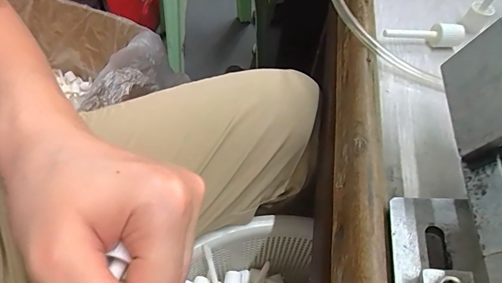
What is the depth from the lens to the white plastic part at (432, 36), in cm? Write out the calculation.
Opposite edges: (383, 36), (465, 33)
Physical span parallel to the image plane ~ 6.7 cm
Span in pixels = sqrt((465 - 383)**2 + (36 - 33)**2) = 82 px
Focal length ~ 350 px
Depth = focal length * physical span / span in pixels = 350 * 6.7 / 82 = 28.6 cm
